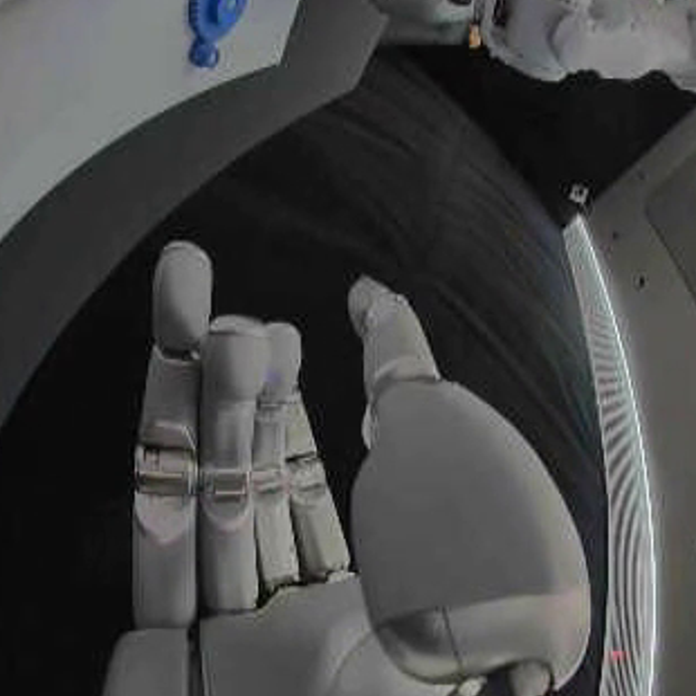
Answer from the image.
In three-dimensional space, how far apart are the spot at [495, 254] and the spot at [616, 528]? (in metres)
1.21 m
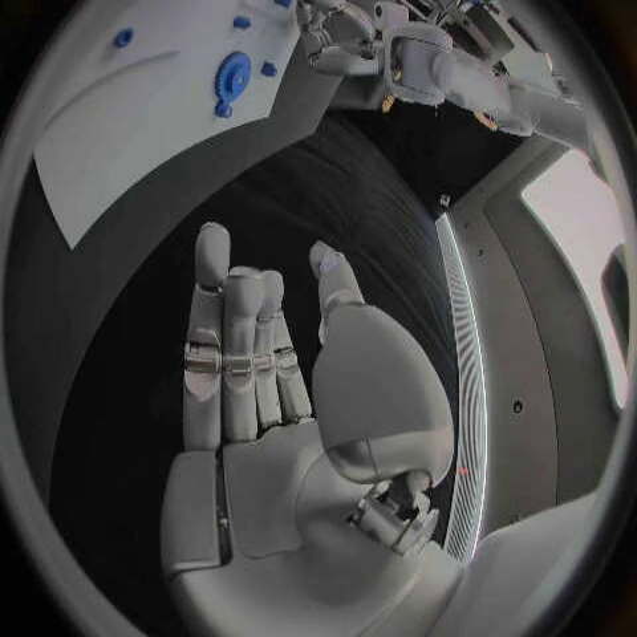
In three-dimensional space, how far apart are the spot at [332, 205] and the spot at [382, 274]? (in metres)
0.47 m
